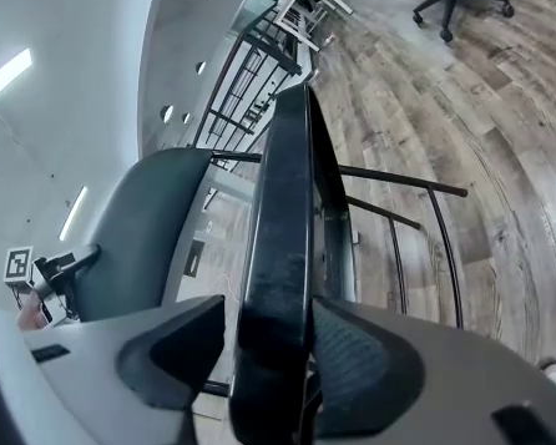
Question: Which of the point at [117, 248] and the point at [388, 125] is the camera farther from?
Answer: point at [388, 125]

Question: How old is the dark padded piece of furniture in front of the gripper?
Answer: I can't tell its age from the photo.

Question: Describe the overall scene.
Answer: This is an indoor room seen at a steep tilt, with wood-look flooring and bright lights on the ceiling. A dark padded piece of furniture with thin black metal legs stands in front of the gripper's dark-tipped fingers. Part of a wheeled chair base and some metal frames are visible farther back, and a black-and-white square marker is at the left.

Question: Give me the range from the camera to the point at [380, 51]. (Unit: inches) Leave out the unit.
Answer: 38.8

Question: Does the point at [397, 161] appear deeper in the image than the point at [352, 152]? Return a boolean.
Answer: false

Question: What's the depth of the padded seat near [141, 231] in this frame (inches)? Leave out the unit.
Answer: 13.8

